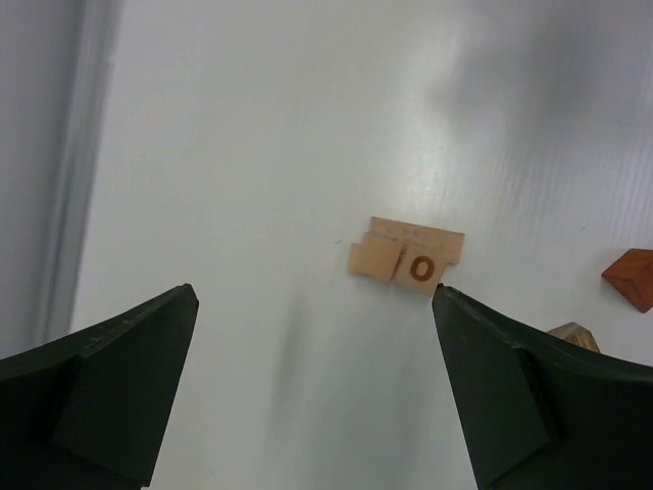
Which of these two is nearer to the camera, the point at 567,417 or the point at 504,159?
the point at 567,417

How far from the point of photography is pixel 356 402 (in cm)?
34.5

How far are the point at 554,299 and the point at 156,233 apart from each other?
353 mm

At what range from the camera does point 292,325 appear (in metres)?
0.355

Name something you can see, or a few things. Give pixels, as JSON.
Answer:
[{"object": "brown ring", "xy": [420, 268]}]

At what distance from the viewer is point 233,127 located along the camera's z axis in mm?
361

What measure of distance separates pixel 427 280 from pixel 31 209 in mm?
390

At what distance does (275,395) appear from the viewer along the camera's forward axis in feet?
1.182

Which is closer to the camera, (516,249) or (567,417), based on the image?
(567,417)

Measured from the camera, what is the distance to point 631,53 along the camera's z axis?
29.4 cm

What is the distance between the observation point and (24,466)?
69mm

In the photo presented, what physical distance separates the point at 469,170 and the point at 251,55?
0.708 feet

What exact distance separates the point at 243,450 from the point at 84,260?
0.799 ft

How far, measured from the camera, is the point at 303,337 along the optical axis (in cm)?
35.3

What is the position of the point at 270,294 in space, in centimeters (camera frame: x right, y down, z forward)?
(-5.3, 4.4, 35.8)

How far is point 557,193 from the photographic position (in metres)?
0.307

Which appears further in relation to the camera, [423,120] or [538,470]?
[423,120]

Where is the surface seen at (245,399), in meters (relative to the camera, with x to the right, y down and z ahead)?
(-0.078, 0.142, 0.367)
